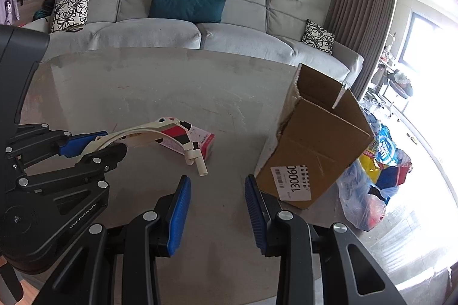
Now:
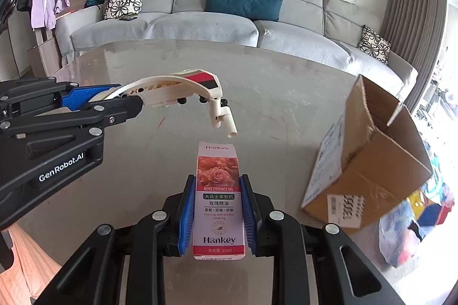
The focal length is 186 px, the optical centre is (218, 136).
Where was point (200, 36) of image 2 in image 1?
[144, 43]
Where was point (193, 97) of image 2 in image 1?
[141, 101]
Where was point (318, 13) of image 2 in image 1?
[261, 12]
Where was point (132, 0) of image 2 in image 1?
[78, 11]
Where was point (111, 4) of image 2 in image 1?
[58, 15]
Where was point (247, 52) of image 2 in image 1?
[190, 55]
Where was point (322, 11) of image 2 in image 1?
[264, 10]
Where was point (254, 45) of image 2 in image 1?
[197, 47]
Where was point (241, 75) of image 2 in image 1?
[185, 76]
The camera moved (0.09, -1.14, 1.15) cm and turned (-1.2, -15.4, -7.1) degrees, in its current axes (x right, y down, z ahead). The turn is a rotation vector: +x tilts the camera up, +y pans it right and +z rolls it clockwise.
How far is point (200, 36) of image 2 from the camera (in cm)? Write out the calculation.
Same point in image 1: (144, 43)
Lens distortion: too large to triangulate
Depth by eye: about 108.2 cm
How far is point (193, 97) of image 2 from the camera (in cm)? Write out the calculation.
Same point in image 1: (141, 101)
Lens distortion: too large to triangulate
Depth by eye: about 33.0 cm
